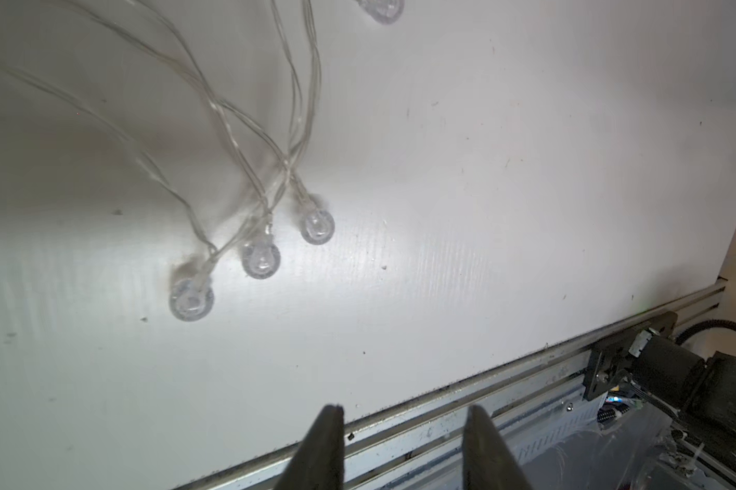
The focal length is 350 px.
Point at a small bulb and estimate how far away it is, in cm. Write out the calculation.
Position in the image: (193, 302)
Edges: (191, 278), (191, 321)
Span in pixels = 321 − 278 = 43 px
Real span ≈ 1.9 cm
Distance from the camera = focal length × real span ÷ span in pixels = 350 × 1.9 ÷ 43 = 15.5 cm
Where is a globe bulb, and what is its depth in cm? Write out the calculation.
Position in the image: (258, 257)
Edges: (252, 241), (269, 276)
Span in pixels = √((269 − 252)² + (276 − 241)²) = 39 px
Real span ≈ 1.8 cm
Distance from the camera = focal length × real span ÷ span in pixels = 350 × 1.8 ÷ 39 = 16.2 cm
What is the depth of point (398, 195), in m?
0.195
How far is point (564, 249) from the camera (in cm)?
29.9
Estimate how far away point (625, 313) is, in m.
0.405
